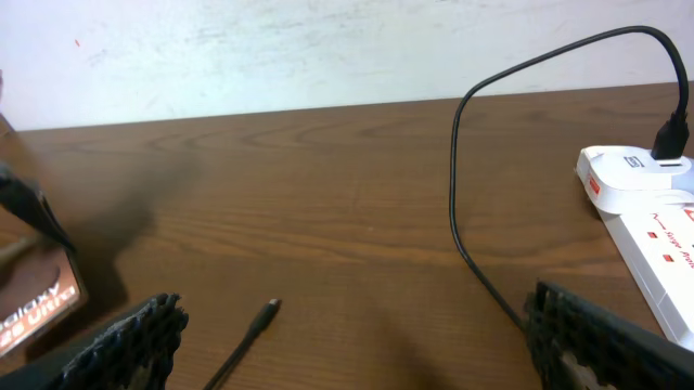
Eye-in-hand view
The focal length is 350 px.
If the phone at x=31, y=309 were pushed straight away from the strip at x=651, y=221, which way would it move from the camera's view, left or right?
left

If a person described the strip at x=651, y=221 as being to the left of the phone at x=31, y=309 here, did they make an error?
yes

